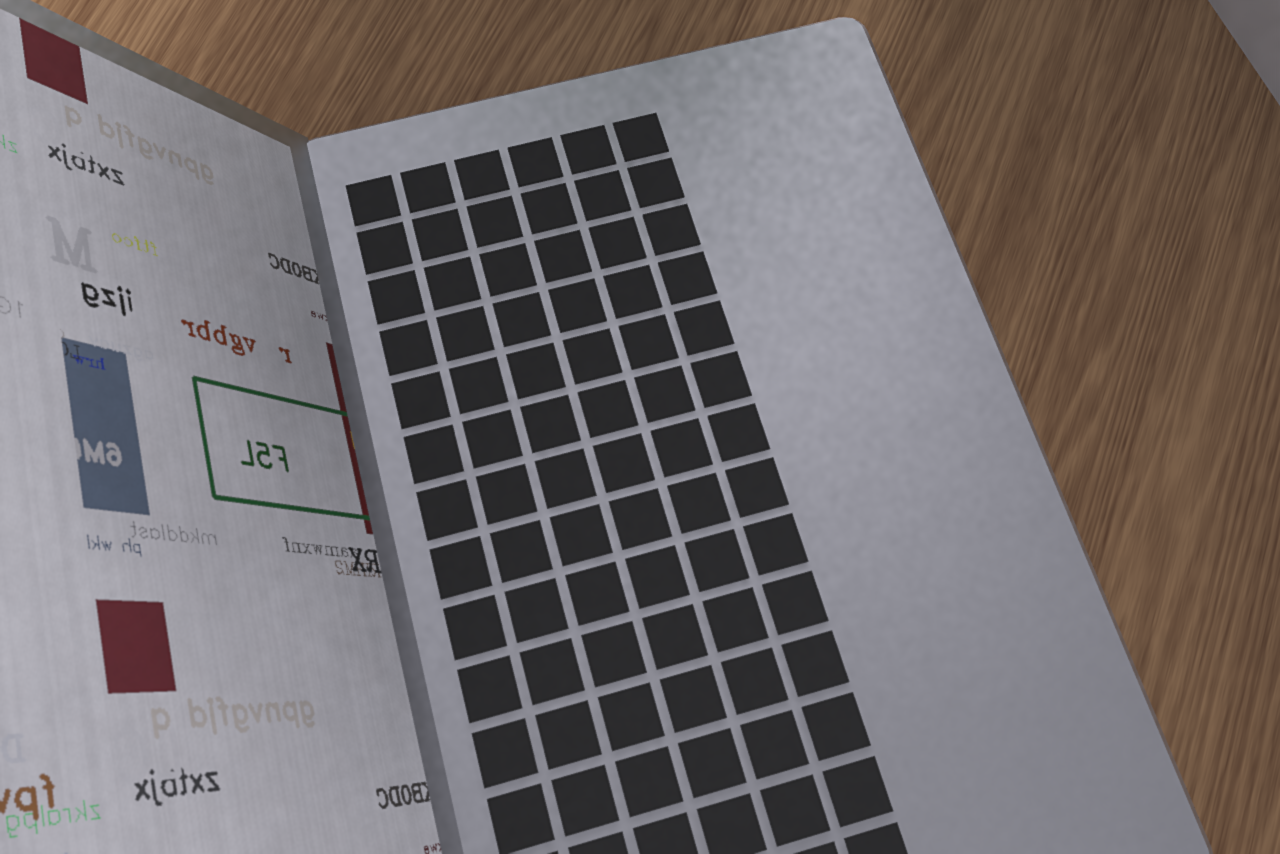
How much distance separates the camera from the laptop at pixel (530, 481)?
Depth: 377 millimetres.
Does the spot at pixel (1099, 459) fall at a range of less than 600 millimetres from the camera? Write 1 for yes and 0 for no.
1
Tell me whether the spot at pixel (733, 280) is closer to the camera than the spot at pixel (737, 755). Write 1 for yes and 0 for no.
0
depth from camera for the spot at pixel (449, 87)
About 441 millimetres from the camera.
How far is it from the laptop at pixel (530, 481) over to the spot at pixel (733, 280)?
Just about 96 millimetres.
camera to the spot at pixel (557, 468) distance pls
Maybe 377 millimetres.
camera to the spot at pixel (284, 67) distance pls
It's 443 millimetres away.
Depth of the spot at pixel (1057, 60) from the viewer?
The spot at pixel (1057, 60) sits about 449 millimetres away.
